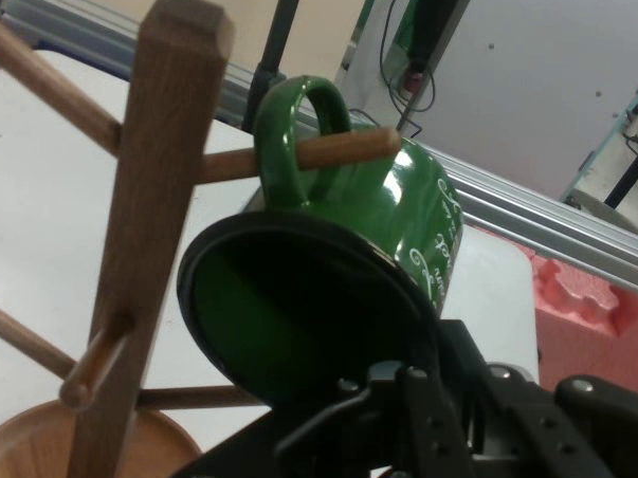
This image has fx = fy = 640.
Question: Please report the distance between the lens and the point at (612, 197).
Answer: 1897mm

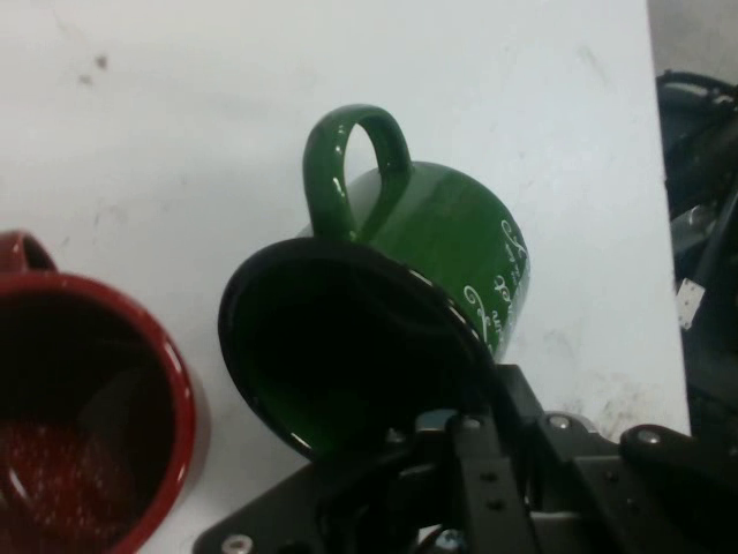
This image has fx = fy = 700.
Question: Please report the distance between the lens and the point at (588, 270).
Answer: 325mm

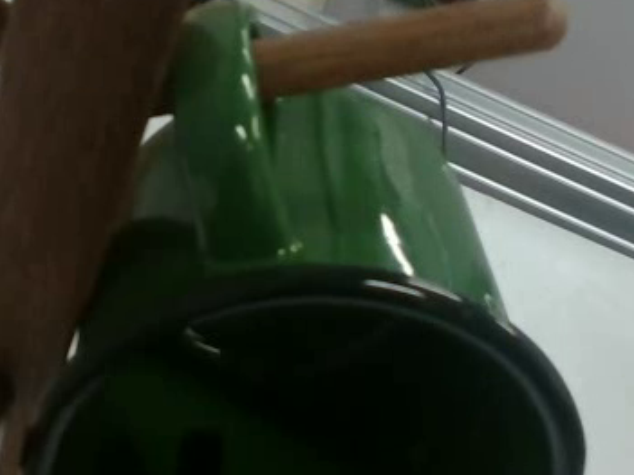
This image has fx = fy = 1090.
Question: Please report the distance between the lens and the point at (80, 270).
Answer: 173mm

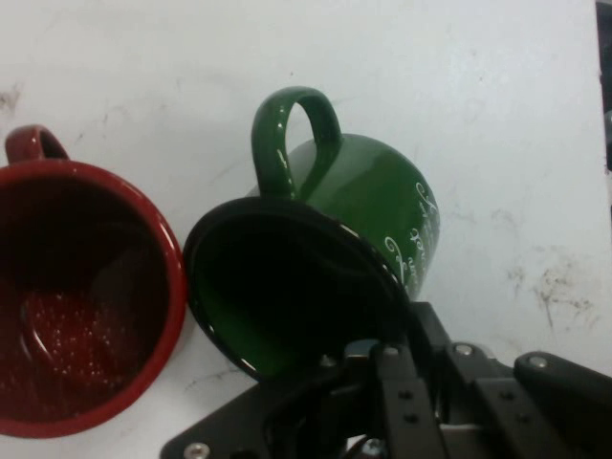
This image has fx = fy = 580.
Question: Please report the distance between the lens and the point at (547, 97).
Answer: 311mm

